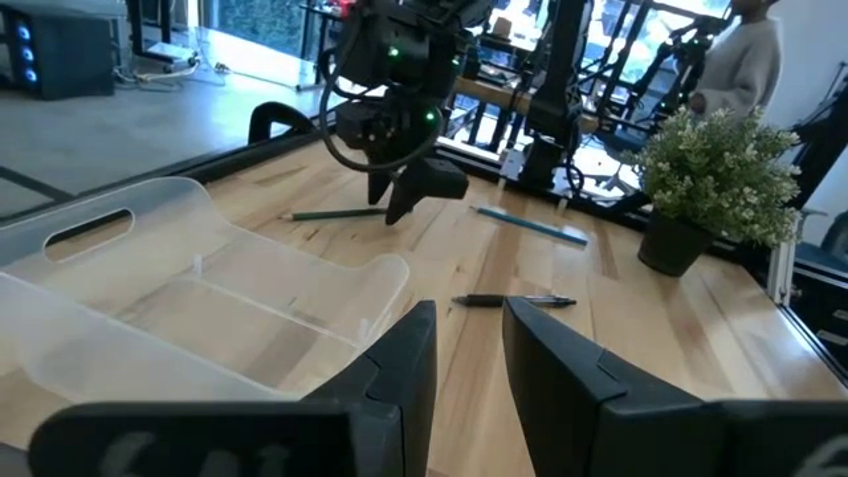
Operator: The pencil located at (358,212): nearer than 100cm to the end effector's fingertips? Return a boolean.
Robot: true
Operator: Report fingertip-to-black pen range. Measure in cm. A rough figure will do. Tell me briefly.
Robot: 30cm away.
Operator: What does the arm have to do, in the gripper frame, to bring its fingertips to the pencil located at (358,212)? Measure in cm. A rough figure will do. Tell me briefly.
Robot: It's 9cm left, 9cm down and 40cm forward.
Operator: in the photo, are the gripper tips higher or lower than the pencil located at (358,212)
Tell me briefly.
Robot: In the photo, the gripper tips appear lower than the pencil located at (358,212).
